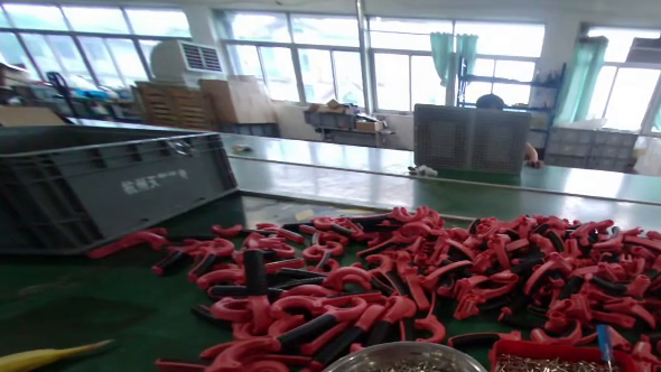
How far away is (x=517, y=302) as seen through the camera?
475mm

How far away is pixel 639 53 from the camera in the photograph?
446.6cm

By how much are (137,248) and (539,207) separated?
6682 mm

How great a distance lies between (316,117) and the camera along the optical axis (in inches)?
300.36

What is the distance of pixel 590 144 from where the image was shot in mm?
4372

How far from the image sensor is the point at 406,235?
744 millimetres

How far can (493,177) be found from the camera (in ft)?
6.250

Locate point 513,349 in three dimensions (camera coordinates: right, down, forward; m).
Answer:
(0.212, 0.270, 0.361)

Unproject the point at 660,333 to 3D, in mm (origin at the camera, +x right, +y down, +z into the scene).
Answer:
(457, 266, 332)

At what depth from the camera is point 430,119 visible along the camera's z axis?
6.167 feet

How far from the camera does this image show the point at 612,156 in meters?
4.240

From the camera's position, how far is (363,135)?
7.096 m

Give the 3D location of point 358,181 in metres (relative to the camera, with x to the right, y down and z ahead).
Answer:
(0.584, -0.166, 8.152)
